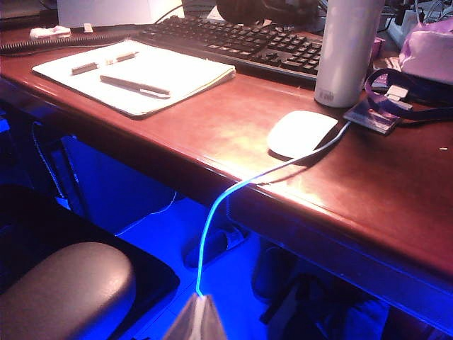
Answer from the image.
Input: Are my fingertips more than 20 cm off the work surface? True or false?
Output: false
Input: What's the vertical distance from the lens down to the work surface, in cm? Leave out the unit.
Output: 20.5
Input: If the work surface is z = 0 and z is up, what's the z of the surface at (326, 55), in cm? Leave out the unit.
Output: 6.8
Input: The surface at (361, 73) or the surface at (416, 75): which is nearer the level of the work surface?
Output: surface at (416, 75)
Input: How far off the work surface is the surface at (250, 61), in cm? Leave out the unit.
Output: 1.8
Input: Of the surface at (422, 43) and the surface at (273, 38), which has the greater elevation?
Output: surface at (422, 43)
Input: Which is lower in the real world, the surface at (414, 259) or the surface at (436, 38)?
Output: surface at (414, 259)
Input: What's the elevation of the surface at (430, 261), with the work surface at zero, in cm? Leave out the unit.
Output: 0.0
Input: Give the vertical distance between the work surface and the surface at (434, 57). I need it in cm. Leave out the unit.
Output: 5.5
